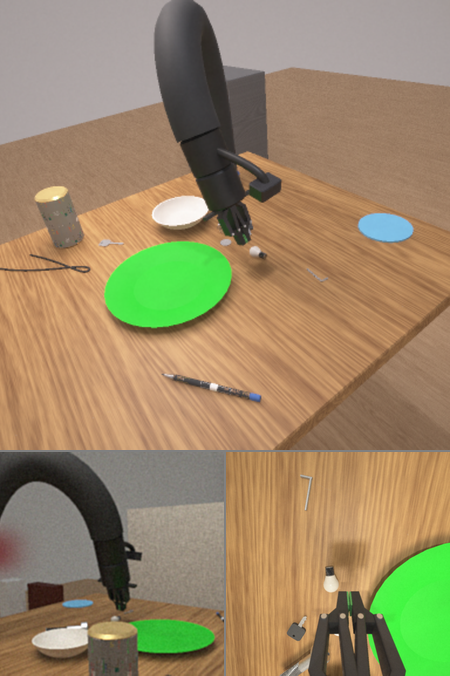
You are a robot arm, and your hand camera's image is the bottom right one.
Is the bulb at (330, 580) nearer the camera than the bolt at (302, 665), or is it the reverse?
The bulb
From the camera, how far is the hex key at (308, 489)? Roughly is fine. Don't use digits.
One hundred fifty millimetres
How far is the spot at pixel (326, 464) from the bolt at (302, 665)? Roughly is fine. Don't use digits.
Two hundred seventy-nine millimetres
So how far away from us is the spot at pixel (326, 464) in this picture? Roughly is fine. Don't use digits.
One hundred forty-six millimetres
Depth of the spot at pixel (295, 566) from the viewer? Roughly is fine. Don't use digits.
One hundred seventy-three millimetres
